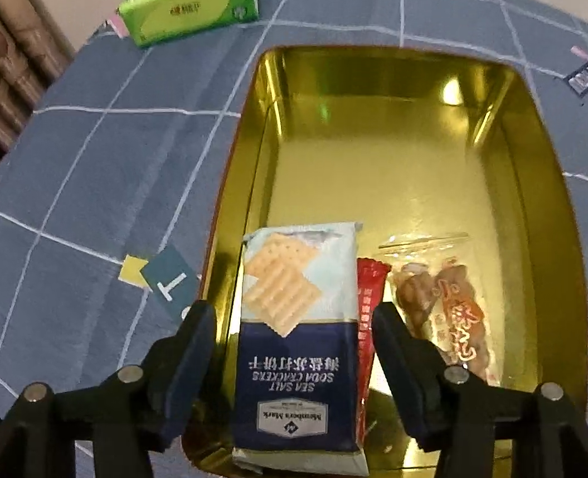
(1) The gold-lined tin near (411,99) and the sea salt soda cracker pack near (299,361): which is further from the camera?
Solution: The gold-lined tin, by depth.
(2) In this picture, how far from the camera is point (565,336)?
Solution: Depth: 0.128 metres.
(3) How far away from the viewer does point (424,399) sit?
Solution: Around 0.071 metres.
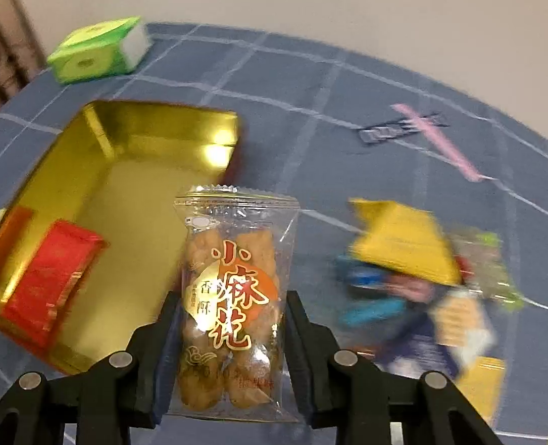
(4) The red packet near (56,276) and point (256,130): which is further from the camera?
Solution: Point (256,130), by depth.
(5) In this picture, how far from the camera is point (484,146)?
Solution: Depth: 0.323 metres.
(6) How far away from the viewer does point (43,214) sit?
Solution: Around 0.243 metres.
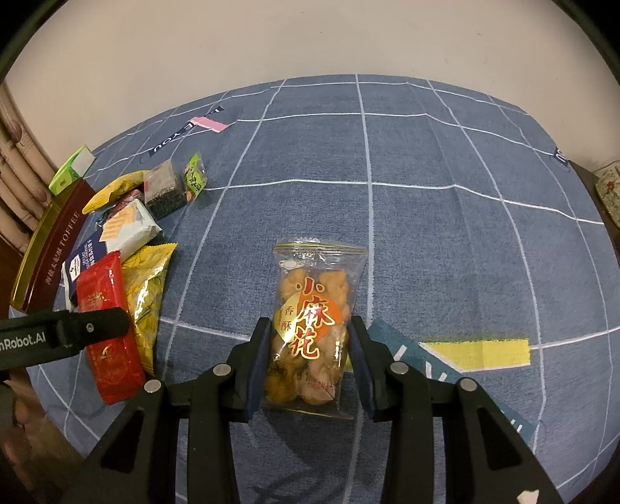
(7) The blue checked cloth near (426,233) and point (310,325): which is further from the camera?
Solution: The blue checked cloth near (426,233), by depth.
(8) In this picture, how far from the camera is the gold-yellow packet near (149,287)?
Solution: Depth: 0.142 metres.
(9) How far away from the viewer does point (432,225) sit?
Solution: Around 0.151 metres.
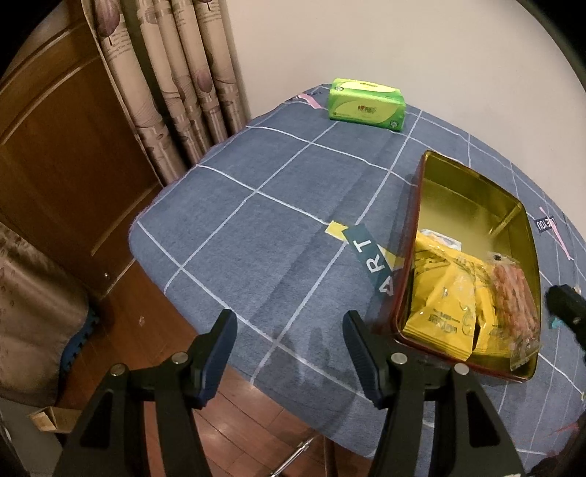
(10) The gold-lined tin near (458,195) and the green tissue pack near (366,105): which is further from the camera?
Solution: The green tissue pack, by depth.
(11) In this picture, how far from the camera is point (271,86)?
Solution: Depth: 0.593 metres.
(12) How far away from the viewer does point (312,266) sit?
Solution: Around 0.209 metres.
